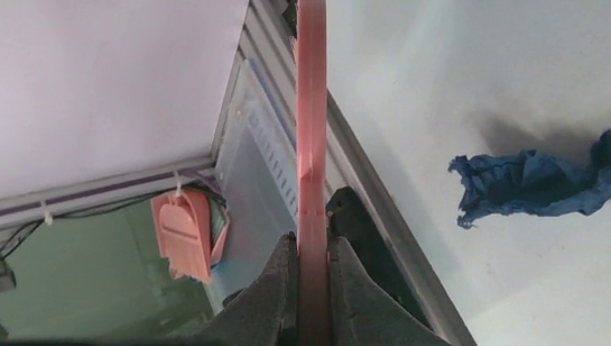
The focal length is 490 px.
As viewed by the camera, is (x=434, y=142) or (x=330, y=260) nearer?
(x=330, y=260)

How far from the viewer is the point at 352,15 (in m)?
0.344

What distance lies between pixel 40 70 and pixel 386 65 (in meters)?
0.315

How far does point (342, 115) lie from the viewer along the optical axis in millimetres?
382

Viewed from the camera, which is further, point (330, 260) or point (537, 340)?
point (537, 340)

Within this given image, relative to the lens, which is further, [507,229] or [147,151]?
[147,151]

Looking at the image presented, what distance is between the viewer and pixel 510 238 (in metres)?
0.264

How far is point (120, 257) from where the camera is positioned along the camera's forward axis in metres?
1.512

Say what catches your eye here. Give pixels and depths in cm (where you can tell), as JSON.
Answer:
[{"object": "paper scrap", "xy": [582, 167], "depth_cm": 21.2}, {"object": "brush", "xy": [309, 89]}]

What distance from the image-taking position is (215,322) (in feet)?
0.277

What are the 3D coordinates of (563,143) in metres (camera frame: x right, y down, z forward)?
(0.122, -0.014, 0.224)

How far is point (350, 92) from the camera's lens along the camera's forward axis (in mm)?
367

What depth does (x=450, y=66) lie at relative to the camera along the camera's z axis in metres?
0.276

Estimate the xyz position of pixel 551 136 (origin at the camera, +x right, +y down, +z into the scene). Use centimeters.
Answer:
(11.9, -1.8, 22.9)

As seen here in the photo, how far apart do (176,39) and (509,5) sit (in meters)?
0.336

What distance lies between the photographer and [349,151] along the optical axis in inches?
15.01

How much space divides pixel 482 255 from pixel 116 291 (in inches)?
56.13

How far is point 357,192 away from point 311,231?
0.259 metres
